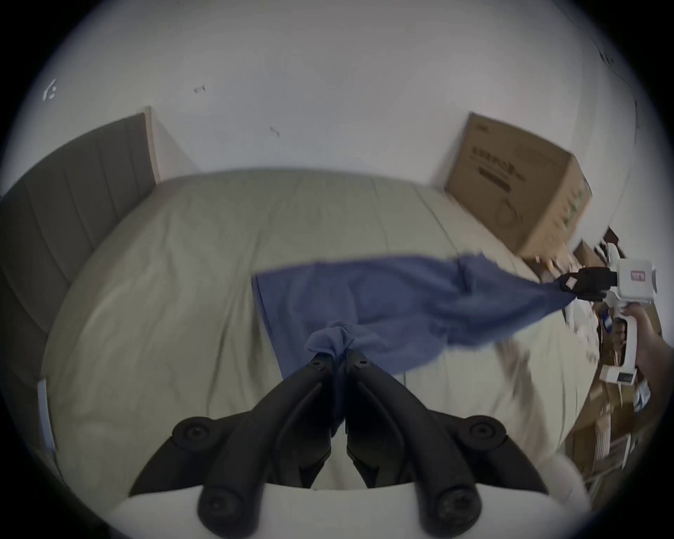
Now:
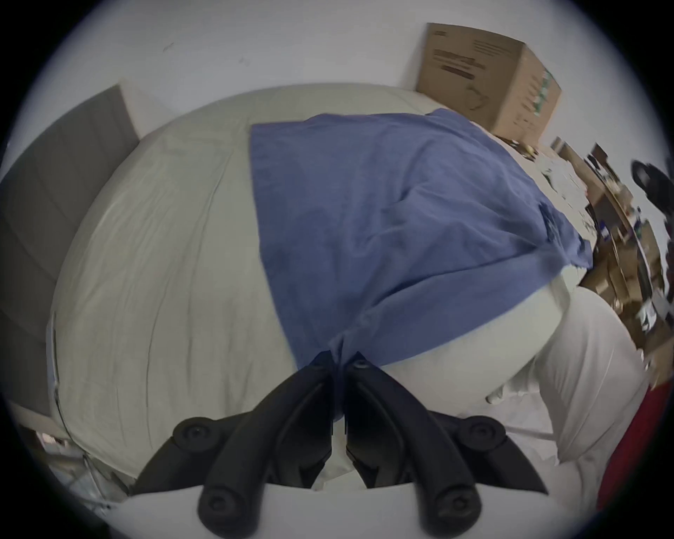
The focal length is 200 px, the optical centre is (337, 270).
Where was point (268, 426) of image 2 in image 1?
on the gripper
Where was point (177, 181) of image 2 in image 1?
[164, 328]
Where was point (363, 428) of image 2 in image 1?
on the gripper
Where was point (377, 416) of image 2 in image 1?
on the gripper
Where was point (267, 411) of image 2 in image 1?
on the gripper
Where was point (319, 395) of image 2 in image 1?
on the gripper
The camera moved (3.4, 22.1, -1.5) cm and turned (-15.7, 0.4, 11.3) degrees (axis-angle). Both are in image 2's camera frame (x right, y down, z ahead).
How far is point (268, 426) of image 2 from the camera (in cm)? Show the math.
Same point in image 1: it moves with the camera, so can't triangulate
Depth by eye: about 5.0 cm
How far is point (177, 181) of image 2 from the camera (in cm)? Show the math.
Same point in image 1: (164, 328)
Lens distortion: too large to triangulate
Depth by eye: about 24.3 cm
